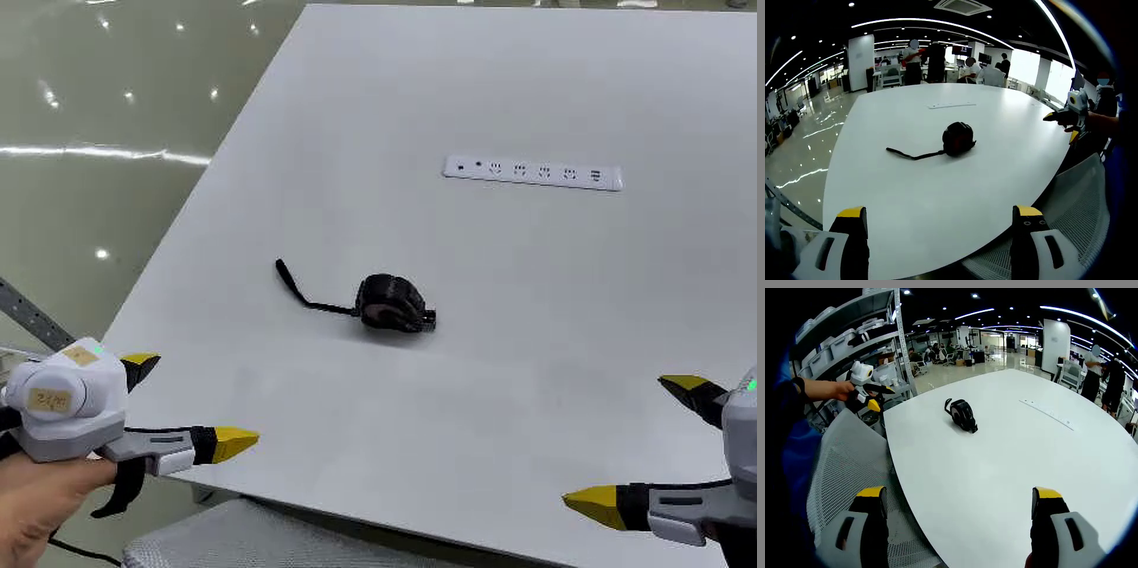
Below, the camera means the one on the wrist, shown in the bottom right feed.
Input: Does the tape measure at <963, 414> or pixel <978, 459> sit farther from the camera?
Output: the tape measure at <963, 414>
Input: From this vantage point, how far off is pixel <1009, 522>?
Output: about 0.178 m
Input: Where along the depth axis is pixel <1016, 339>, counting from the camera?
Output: about 4.649 m
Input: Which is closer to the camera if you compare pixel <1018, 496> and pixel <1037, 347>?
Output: pixel <1018, 496>
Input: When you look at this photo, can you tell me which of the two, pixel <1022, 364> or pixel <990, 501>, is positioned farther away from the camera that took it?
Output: pixel <1022, 364>
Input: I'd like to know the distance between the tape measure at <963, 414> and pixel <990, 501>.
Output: about 0.251 m
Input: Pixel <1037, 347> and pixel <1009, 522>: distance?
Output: about 6.358 m
